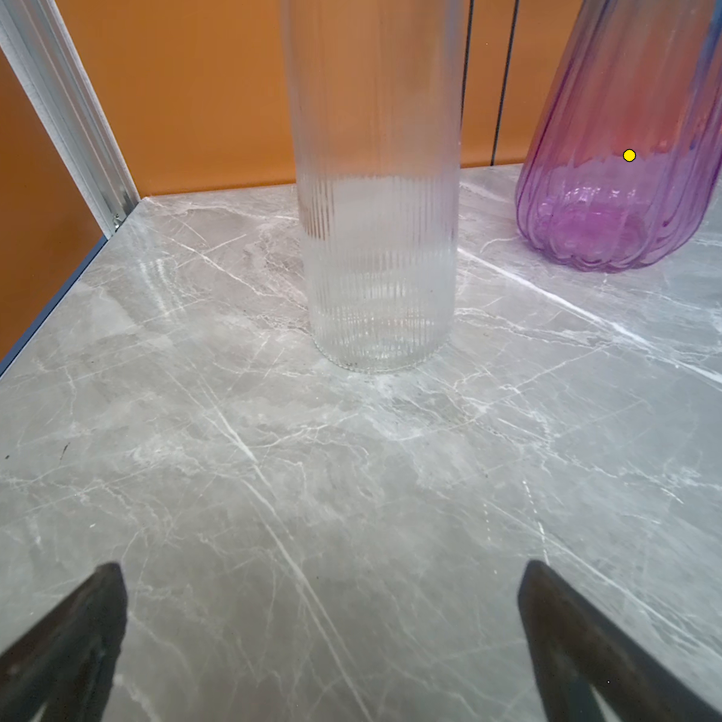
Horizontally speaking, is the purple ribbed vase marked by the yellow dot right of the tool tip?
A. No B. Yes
B
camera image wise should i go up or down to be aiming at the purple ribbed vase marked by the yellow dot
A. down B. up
B
